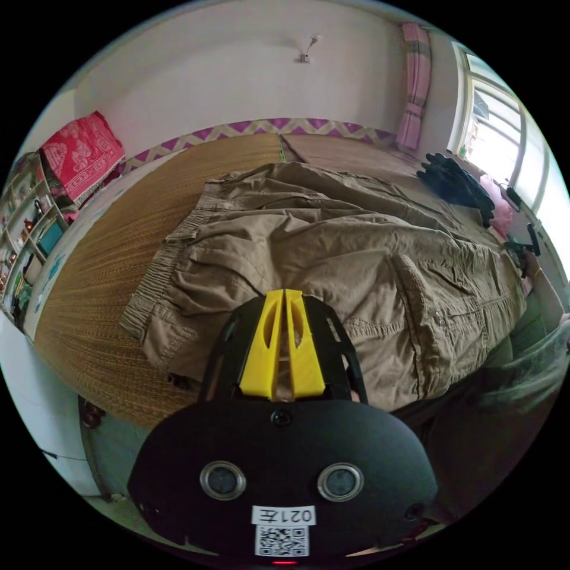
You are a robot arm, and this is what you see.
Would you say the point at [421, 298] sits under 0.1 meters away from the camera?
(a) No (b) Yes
(a) No
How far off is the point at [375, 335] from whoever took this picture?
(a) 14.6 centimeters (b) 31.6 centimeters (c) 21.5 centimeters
(c) 21.5 centimeters
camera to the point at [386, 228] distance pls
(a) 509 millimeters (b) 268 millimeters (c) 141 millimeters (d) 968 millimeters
(b) 268 millimeters
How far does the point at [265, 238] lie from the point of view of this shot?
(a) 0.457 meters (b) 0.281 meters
(b) 0.281 meters
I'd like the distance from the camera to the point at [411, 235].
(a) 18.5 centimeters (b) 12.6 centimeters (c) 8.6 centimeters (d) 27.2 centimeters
(d) 27.2 centimeters
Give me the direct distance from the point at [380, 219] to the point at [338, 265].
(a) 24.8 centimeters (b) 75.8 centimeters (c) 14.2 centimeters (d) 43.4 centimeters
(c) 14.2 centimeters
